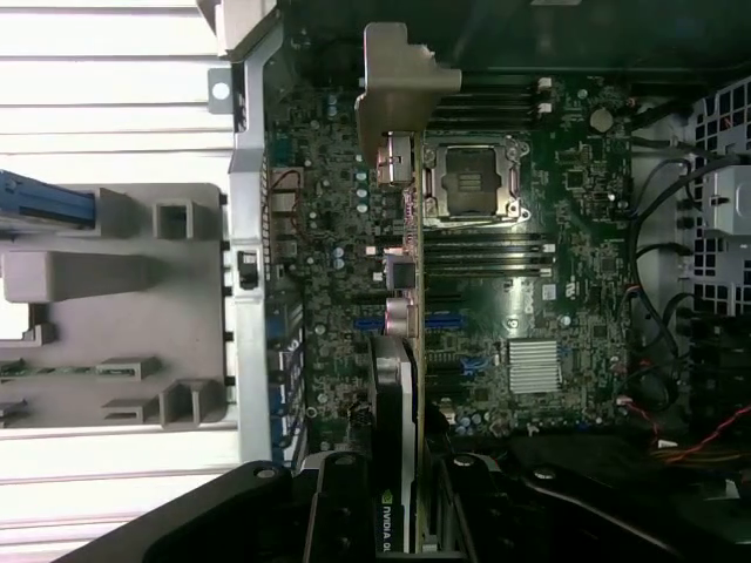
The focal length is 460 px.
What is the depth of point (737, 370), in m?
0.334
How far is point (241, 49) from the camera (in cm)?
23.9
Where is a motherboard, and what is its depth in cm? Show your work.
Location: (522, 214)
Edges: (446, 107), (460, 435)
Apparent size = sqrt((460 - 446)**2 + (435 - 107)**2) = 328 px
Physical size ~ 27.7 cm
Depth = focal length * physical size / apparent size = 460 * 27.7 / 328 = 38.8 cm
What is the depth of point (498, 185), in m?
0.389
